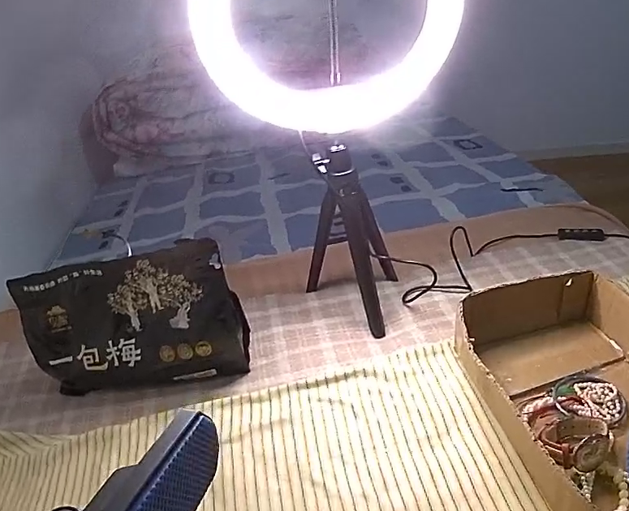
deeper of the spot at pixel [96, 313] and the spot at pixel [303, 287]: spot at pixel [303, 287]
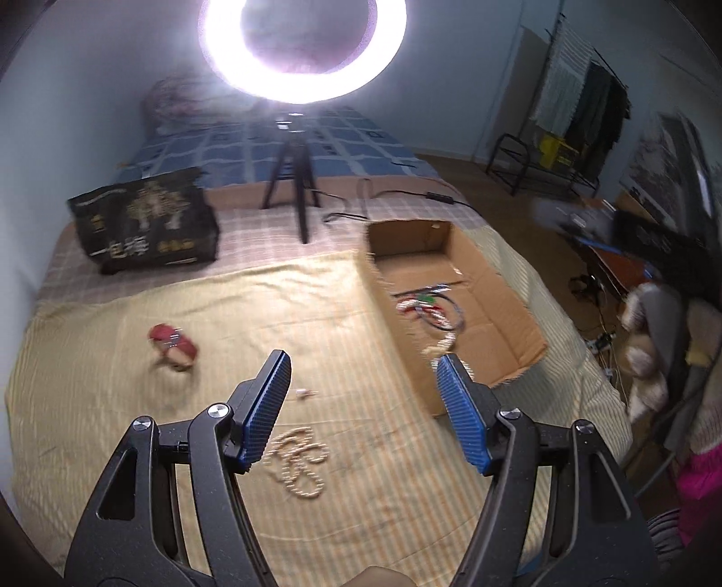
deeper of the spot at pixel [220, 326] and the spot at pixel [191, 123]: spot at pixel [191, 123]
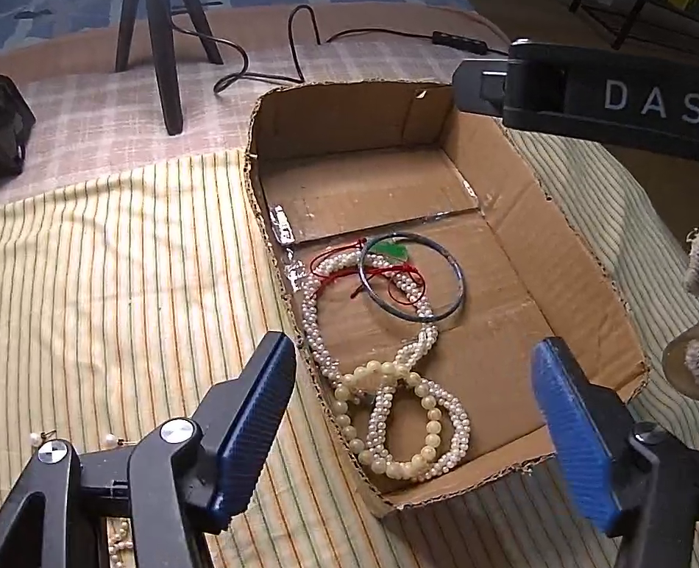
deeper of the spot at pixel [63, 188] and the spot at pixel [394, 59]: spot at pixel [394, 59]
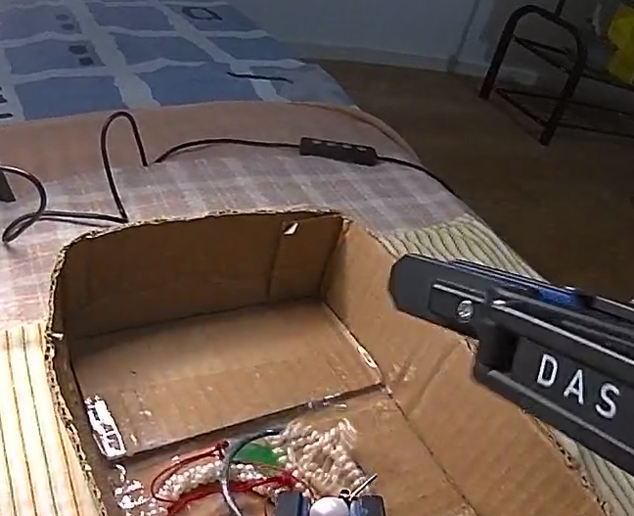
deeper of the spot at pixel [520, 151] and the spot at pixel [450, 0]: spot at pixel [450, 0]
